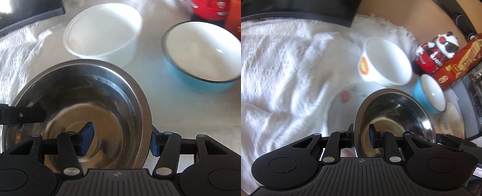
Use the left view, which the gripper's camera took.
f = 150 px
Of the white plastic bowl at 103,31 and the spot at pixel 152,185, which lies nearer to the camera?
The spot at pixel 152,185.
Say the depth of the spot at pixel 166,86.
10.4 inches.
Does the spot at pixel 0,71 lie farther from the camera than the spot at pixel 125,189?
Yes.
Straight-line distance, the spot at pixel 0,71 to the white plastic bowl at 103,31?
12.6 inches.
